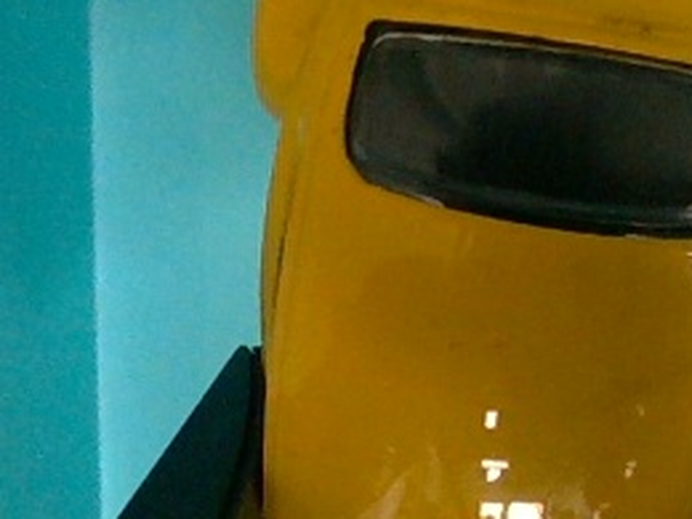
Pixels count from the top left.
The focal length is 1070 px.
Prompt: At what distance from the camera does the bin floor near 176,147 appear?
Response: Roughly 20.0 cm.

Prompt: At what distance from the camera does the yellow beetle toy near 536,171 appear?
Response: Roughly 7.1 cm.

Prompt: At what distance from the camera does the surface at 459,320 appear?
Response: Roughly 7.4 cm.

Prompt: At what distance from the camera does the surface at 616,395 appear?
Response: Roughly 7.5 cm.

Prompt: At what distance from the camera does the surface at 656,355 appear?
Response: Roughly 7.4 cm.

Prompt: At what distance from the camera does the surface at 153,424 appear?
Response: Roughly 20.4 cm.

